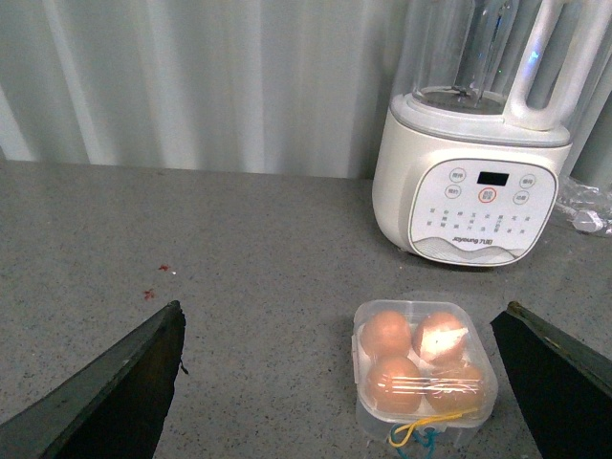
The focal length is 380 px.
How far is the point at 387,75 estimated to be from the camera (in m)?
0.603

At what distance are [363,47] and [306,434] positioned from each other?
531mm

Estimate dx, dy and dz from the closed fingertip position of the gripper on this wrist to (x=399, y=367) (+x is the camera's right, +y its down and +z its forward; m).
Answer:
(0.060, 0.076, 0.179)

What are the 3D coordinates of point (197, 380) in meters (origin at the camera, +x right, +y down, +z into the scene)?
(-0.092, 0.123, 0.325)

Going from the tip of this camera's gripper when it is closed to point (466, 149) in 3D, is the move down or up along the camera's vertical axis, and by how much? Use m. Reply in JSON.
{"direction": "up", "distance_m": 0.110}

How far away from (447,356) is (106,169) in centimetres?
64.8

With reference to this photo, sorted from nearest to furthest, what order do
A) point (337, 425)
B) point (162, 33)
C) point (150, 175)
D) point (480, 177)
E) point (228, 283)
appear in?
point (337, 425) < point (480, 177) < point (228, 283) < point (162, 33) < point (150, 175)

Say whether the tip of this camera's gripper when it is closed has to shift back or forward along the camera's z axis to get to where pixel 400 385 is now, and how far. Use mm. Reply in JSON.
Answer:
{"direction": "forward", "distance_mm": 170}

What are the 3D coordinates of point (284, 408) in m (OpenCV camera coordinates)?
(-0.017, 0.140, 0.307)

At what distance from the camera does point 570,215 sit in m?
0.583

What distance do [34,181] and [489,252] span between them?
2.292ft

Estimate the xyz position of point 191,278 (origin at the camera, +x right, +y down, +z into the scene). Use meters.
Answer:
(-0.131, 0.050, 0.440)

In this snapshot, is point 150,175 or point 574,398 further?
point 150,175

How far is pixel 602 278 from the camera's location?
490 mm

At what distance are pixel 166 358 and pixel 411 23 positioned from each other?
0.480 meters

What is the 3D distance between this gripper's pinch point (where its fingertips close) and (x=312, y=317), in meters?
0.303

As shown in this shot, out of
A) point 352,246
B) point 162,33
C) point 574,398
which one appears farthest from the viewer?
point 162,33

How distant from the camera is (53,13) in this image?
0.568 metres

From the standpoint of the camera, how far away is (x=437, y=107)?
434 millimetres

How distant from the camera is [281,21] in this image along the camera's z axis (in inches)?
22.17

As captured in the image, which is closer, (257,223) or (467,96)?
(467,96)

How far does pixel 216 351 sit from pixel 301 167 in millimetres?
419

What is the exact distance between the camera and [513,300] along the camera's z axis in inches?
17.37

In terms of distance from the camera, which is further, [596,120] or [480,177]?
[596,120]

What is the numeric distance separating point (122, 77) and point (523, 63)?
57.5cm

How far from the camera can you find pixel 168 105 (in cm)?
63.7

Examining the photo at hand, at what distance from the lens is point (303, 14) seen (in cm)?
56.3
